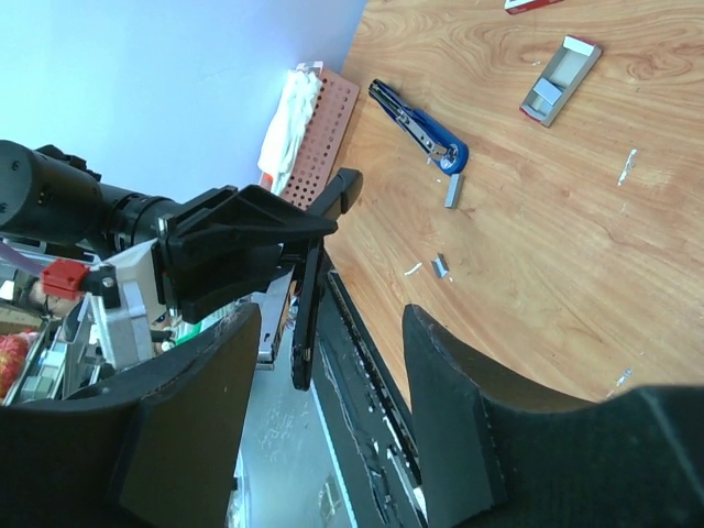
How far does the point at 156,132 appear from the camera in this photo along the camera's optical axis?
897 mm

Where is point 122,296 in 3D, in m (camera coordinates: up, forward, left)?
(-0.021, 0.250, 0.133)

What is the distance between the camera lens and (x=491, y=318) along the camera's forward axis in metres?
0.377

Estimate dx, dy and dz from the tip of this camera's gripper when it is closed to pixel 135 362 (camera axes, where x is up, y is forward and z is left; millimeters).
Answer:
(-41, 106, 122)

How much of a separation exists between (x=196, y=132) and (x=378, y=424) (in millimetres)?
729

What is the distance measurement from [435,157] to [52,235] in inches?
14.07

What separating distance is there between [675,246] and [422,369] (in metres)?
0.232

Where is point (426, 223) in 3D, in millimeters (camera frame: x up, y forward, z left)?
(44, 499, -90)

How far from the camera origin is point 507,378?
0.277ft

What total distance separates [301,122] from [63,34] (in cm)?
47.3

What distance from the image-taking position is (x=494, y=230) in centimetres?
39.9

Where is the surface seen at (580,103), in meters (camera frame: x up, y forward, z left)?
(0.127, 0.342, -0.187)

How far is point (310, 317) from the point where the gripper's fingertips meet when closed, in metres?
0.113

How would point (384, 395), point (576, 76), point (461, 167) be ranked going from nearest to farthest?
point (576, 76) < point (461, 167) < point (384, 395)

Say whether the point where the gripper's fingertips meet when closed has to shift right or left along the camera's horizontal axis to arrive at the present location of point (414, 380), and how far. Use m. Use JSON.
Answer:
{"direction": "right", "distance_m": 0.026}

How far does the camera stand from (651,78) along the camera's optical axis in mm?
294

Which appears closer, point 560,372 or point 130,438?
point 130,438

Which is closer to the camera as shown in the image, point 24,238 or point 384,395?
point 24,238

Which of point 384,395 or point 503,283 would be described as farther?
point 384,395

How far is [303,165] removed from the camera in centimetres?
78.7

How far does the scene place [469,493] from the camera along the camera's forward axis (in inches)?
2.87

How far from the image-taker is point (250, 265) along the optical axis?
0.332 m

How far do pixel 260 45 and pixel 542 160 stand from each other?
27.95 inches

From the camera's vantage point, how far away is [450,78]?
0.522m

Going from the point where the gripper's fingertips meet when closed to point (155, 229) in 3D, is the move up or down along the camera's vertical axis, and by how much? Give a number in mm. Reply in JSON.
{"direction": "up", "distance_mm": 42}

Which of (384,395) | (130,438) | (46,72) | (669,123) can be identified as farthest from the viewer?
(46,72)

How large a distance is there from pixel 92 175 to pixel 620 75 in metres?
0.409
